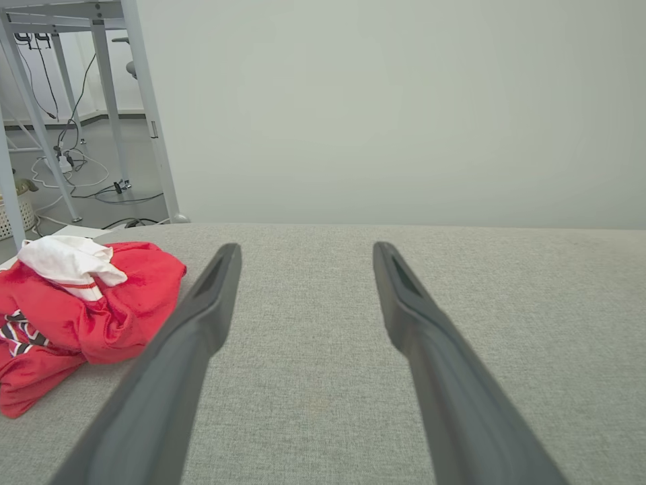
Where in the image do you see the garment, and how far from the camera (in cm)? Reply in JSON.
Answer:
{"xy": [66, 316], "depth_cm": 22.3}

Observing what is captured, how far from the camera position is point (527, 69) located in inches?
22.05

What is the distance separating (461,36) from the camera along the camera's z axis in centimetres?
53.6

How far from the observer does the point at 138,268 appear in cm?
30.8

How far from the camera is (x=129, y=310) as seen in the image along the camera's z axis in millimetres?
236

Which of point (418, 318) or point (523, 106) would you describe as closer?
point (418, 318)

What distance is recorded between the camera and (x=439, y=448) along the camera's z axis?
0.064 meters

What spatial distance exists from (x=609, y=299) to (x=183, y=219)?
0.736 meters

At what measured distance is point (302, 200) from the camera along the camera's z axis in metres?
0.709

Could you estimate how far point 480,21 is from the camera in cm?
52.4

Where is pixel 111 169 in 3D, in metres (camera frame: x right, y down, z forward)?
(-1.164, -0.403, 1.681)

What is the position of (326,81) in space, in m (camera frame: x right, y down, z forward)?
(0.005, -0.289, 0.577)

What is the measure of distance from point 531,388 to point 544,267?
0.182 meters

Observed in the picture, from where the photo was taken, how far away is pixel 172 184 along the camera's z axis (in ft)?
2.294

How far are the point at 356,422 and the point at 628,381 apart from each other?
21.3cm

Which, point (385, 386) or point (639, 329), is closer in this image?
point (385, 386)

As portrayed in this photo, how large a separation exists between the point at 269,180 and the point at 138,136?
213.0 centimetres

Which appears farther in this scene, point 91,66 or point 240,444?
point 91,66
